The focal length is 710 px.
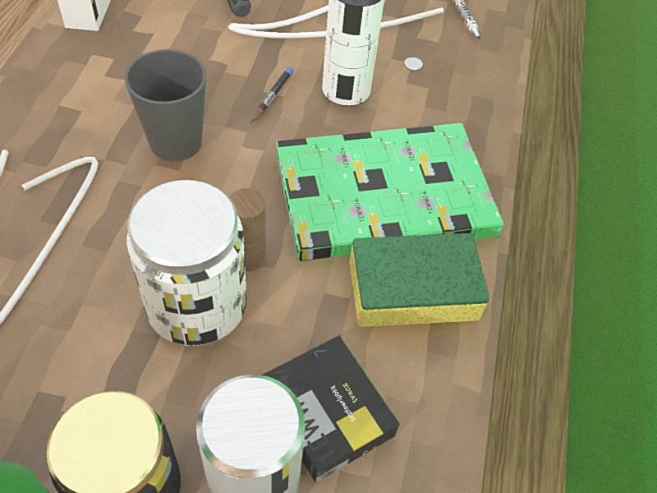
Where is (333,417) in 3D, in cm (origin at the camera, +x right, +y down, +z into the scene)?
(0.4, 12.9, 53.7)

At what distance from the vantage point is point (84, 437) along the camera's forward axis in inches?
17.57

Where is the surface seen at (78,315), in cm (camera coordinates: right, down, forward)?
(-21.2, 5.9, 60.3)

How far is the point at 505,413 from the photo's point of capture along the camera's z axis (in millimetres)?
1231

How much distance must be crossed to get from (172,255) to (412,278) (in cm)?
20.9

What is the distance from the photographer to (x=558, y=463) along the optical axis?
118.7 cm

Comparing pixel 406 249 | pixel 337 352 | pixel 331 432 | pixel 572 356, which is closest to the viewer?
pixel 331 432

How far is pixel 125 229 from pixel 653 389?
0.68 metres

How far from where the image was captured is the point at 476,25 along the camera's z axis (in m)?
0.85

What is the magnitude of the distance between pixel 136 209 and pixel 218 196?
6.0 cm

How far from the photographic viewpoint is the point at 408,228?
656 mm

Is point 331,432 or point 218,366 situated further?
point 218,366

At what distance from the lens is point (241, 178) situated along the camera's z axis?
2.303 feet

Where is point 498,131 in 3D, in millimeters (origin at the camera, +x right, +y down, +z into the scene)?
(183, -124, 764)

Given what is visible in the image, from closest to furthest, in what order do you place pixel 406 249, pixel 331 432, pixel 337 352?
pixel 331 432 → pixel 337 352 → pixel 406 249

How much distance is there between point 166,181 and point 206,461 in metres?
0.34

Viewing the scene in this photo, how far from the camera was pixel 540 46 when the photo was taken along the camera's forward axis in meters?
1.82

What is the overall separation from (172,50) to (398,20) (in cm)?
30.6

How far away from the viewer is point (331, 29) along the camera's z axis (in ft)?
2.29

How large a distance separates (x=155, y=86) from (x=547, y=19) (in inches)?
58.07

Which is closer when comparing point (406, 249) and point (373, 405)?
point (373, 405)

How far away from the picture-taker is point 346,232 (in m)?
0.65
